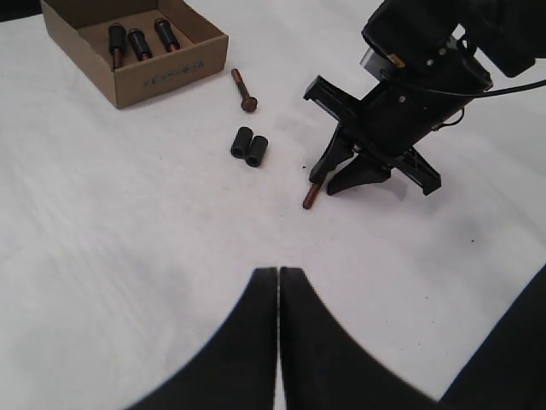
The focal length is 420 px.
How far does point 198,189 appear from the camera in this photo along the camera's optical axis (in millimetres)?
433

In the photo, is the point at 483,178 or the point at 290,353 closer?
the point at 290,353

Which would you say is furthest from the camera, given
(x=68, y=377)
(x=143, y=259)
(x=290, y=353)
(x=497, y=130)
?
(x=497, y=130)

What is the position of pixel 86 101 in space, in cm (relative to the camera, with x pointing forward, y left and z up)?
(46.8, 20.6, 9.4)

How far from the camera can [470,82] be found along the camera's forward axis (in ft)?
1.079

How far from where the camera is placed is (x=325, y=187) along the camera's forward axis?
0.473 meters

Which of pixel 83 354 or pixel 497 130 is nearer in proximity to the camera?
pixel 83 354

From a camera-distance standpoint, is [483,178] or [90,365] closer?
[90,365]

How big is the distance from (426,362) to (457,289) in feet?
0.298

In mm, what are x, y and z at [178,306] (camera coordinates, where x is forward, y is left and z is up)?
(358, 80, -101)

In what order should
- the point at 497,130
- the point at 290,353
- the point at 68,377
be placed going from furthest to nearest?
the point at 497,130, the point at 68,377, the point at 290,353

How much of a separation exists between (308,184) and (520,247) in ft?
0.837

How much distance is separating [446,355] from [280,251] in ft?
0.582

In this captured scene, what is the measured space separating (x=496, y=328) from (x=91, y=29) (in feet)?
1.883

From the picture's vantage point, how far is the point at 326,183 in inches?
18.72

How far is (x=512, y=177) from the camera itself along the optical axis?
0.555m

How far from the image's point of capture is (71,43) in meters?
0.479

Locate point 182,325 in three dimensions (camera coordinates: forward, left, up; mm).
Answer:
(349, 75, -114)

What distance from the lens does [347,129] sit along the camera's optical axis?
1.327ft

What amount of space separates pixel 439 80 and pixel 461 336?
9.44 inches

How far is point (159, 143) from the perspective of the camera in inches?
18.01

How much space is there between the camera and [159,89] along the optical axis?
0.492m

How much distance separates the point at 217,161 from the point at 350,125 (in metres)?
0.150
